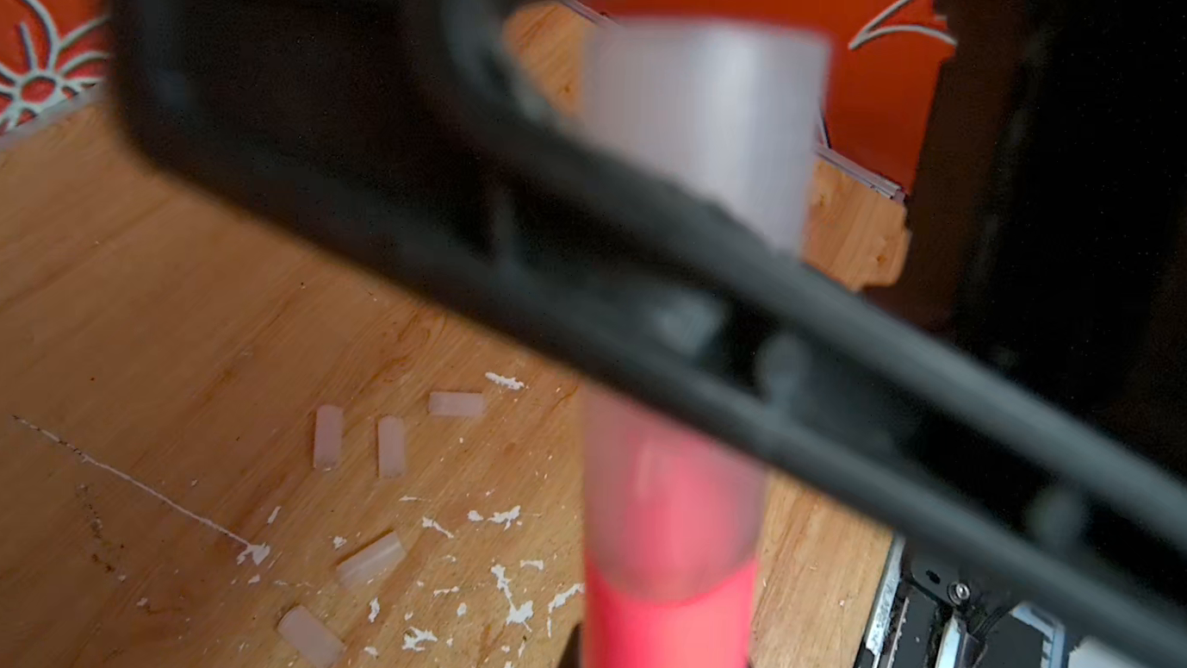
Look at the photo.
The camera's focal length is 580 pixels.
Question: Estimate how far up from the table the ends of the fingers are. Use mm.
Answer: About 292 mm

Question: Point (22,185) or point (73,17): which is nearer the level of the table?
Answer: Point (22,185)

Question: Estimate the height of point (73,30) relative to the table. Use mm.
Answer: About 25 mm

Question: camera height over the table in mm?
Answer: About 398 mm

